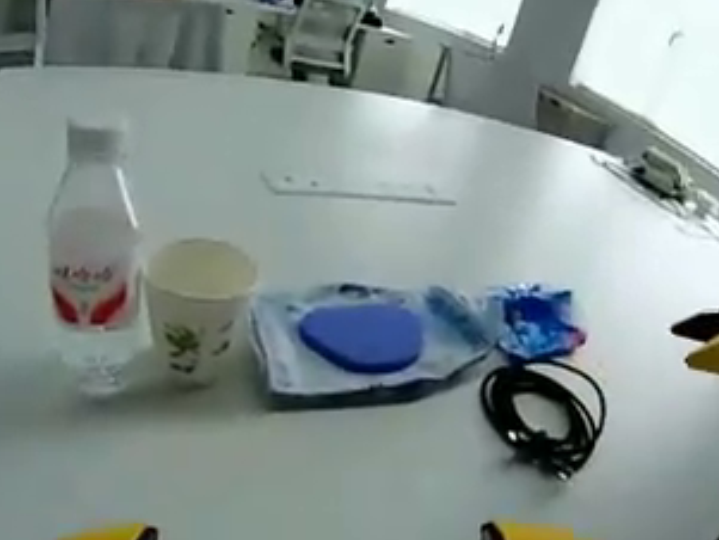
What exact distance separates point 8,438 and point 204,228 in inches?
11.65

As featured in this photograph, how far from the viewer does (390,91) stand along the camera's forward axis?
3747 millimetres

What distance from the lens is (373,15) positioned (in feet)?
11.416

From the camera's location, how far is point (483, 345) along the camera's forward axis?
42.3cm

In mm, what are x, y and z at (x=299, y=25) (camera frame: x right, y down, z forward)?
(-381, -1689, 3176)

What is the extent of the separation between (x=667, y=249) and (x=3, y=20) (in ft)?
9.264

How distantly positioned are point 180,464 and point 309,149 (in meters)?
0.577

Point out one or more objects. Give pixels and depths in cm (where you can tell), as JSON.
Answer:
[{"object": "paper cup", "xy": [197, 307], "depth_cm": 27.9}, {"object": "clear water bottle", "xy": [94, 264]}, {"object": "coiled black cable", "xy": [545, 414]}, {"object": "white round table", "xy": [259, 531], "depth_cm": 24.9}, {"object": "thin white strip", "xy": [357, 182], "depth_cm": 70.1}, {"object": "blue packet", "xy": [531, 314], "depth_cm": 50.1}]

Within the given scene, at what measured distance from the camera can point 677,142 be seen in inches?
90.73

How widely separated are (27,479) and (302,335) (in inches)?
8.93

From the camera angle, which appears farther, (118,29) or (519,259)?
(118,29)

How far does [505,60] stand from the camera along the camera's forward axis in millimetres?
3313

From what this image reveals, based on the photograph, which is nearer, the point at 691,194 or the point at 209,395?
the point at 209,395

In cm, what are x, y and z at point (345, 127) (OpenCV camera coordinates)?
(-2.4, -26.5, 91.9)

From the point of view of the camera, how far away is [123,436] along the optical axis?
0.270m

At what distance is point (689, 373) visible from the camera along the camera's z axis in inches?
21.53

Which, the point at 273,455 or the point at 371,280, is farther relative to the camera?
the point at 371,280

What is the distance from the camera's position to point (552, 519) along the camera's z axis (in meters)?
0.309
